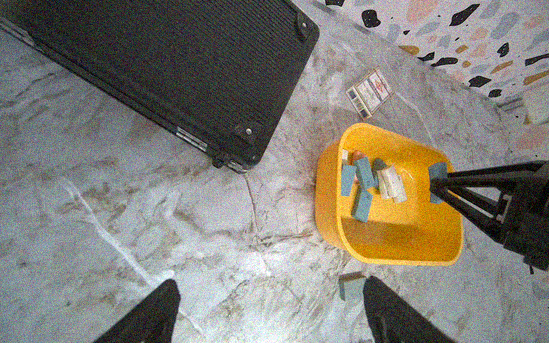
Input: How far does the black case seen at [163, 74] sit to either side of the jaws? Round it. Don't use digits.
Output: left ten centimetres
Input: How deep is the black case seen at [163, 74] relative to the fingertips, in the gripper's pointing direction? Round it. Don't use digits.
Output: thirteen centimetres
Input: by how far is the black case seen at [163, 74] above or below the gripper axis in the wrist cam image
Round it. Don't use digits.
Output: up nine centimetres
